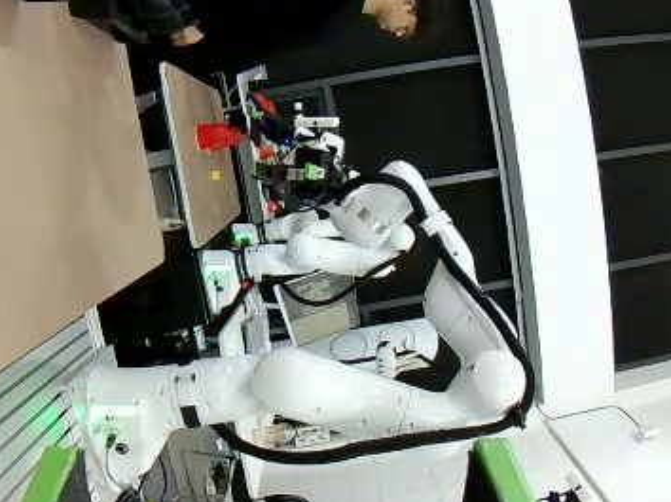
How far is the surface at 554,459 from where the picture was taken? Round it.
378 cm
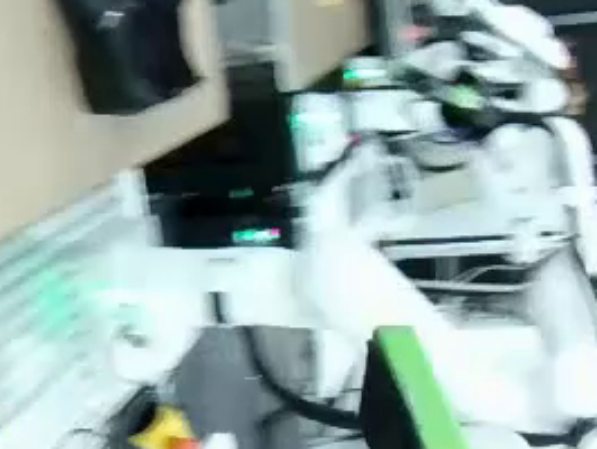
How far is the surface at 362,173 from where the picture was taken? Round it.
270 cm
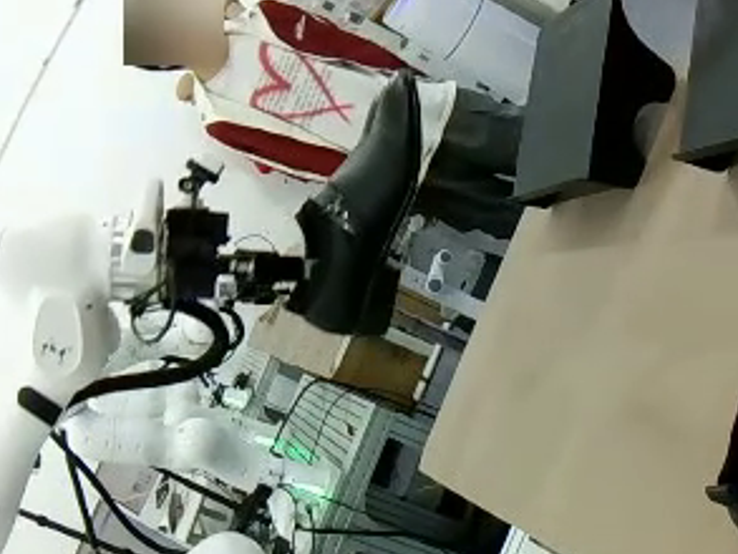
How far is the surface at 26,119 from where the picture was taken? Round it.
454 cm
